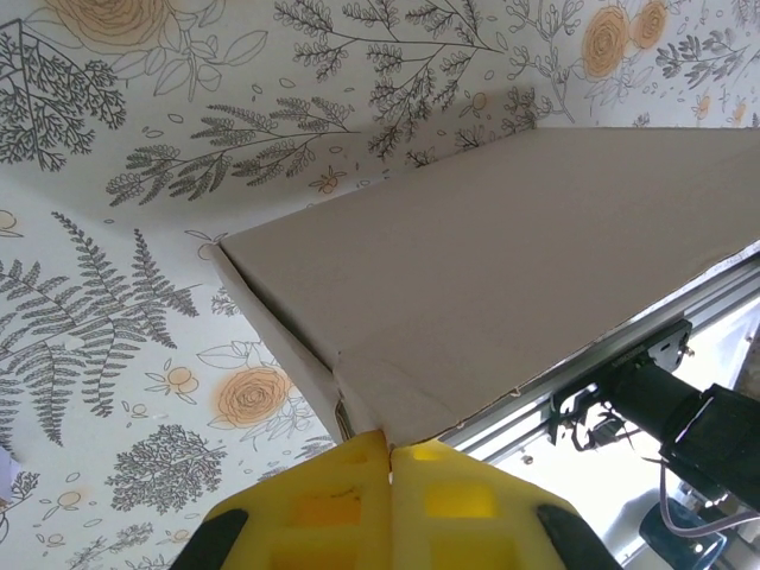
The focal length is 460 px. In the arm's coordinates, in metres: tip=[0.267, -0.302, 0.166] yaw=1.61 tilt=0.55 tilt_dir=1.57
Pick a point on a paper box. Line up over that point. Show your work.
Paper box: at (412, 297)
Going straight down, the gripper lands at: (329, 377)
Error right in the picture ≈ 0.028 m
Error up in the picture ≈ 0.013 m
Picture right, in the arm's axes = (cos(yaw), sin(yaw)) = (cos(1.61), sin(1.61)) = (-0.039, 0.999)
Picture up, in the arm's axes = (-sin(yaw), cos(yaw)) = (-0.999, -0.039)
Move = error right × picture right + error up × picture up = 0.028 × (-0.039, 0.999) + 0.013 × (-0.999, -0.039) = (-0.014, 0.027) m
Goal = tip + move = (0.267, -0.302) + (-0.014, 0.027) = (0.253, -0.275) m
Distance to move = √((-0.014)² + 0.027²) = 0.030 m
Lined up before the move (within 0.02 m)? 0.030 ≥ 0.02, so no
